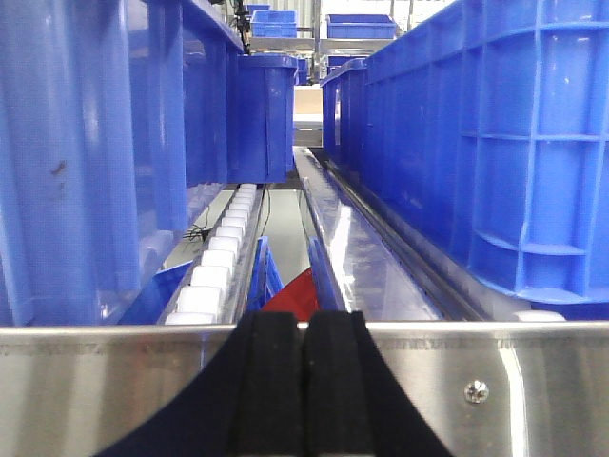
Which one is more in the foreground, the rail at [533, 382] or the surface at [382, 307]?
The rail at [533, 382], I think.

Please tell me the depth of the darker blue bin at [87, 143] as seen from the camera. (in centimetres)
Approximately 20.7 cm.

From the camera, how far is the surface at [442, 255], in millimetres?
338 mm from the camera.

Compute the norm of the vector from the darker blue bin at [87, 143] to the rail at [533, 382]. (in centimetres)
Just about 21.1 cm.

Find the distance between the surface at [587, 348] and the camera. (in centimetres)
Its depth is about 19.1 cm.

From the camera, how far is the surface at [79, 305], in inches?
Roughly 8.3 in.

